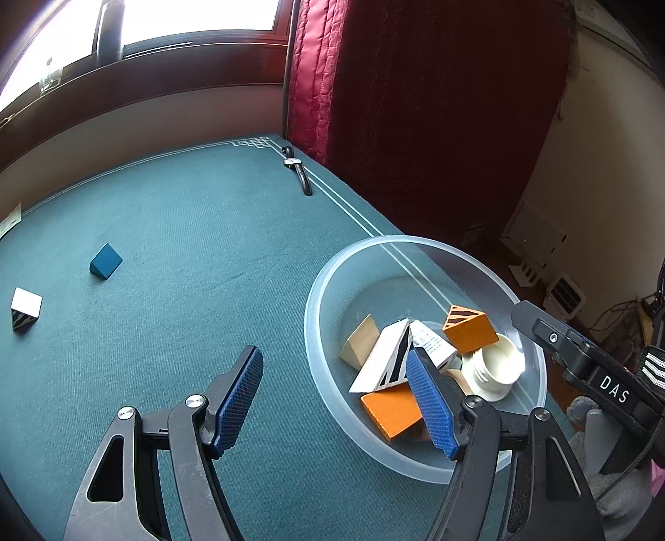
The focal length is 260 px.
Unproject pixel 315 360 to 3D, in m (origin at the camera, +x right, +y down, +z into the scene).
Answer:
(-0.010, 0.048, 0.153)

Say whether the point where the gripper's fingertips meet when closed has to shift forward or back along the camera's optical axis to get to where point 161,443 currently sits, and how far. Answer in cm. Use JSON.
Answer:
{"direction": "back", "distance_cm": 7.3}

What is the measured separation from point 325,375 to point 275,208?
23.1 cm

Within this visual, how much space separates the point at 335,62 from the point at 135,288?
0.425 metres

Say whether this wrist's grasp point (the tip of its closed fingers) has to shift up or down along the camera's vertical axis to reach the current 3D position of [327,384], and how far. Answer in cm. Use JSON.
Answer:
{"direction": "down", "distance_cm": 2.7}

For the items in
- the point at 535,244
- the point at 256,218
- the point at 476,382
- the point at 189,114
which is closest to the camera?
the point at 476,382

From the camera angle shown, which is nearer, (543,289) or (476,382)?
(476,382)

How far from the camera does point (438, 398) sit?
0.077 meters

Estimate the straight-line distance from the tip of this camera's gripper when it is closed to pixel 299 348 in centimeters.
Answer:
6.8

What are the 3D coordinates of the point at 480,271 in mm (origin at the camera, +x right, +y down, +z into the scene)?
(168, -12, 256)

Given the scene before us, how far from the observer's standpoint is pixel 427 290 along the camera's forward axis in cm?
26.3

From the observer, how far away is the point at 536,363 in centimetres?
17.8

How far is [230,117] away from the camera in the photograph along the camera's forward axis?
469mm

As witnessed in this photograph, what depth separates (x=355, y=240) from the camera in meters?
0.295

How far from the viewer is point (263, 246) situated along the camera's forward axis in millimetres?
260

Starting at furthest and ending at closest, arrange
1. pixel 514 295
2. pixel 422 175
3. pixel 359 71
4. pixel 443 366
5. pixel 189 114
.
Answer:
pixel 422 175 > pixel 189 114 > pixel 359 71 > pixel 514 295 > pixel 443 366

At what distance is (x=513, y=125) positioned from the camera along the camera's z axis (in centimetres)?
69.0

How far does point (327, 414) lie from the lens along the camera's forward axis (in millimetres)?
160

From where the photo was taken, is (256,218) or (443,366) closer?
(443,366)

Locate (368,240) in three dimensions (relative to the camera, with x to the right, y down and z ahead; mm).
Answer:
(34, -40, 243)

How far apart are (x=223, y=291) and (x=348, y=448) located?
0.162 m

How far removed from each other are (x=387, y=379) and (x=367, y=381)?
13mm

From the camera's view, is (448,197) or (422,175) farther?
(448,197)

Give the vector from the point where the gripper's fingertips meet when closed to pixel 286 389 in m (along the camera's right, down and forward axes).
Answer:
(-0.032, 0.041, 0.037)

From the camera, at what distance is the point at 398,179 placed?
1.803ft

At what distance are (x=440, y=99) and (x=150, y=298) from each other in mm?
641

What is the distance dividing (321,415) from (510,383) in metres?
0.162
